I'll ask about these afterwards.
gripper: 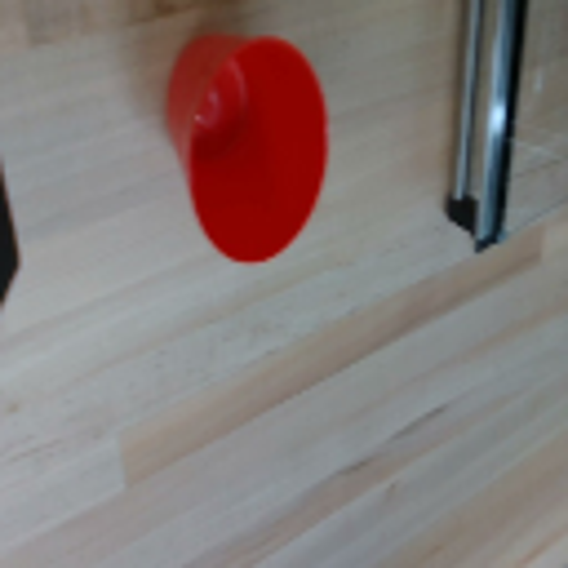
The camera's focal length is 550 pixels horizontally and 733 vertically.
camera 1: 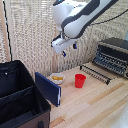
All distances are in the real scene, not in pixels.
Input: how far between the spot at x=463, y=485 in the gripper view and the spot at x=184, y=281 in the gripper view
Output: about 38.2 centimetres
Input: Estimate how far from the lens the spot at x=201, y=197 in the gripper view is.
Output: about 29.4 centimetres
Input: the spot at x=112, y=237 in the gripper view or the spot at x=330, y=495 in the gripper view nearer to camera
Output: the spot at x=112, y=237 in the gripper view
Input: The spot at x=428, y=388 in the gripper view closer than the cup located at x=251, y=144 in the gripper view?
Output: no
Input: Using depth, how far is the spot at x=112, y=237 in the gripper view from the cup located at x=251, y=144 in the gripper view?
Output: about 9.0 centimetres
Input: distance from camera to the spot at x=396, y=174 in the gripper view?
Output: about 41.3 centimetres
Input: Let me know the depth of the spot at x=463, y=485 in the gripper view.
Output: about 58.6 centimetres
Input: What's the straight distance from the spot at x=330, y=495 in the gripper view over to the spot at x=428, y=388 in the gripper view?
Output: about 11.7 centimetres
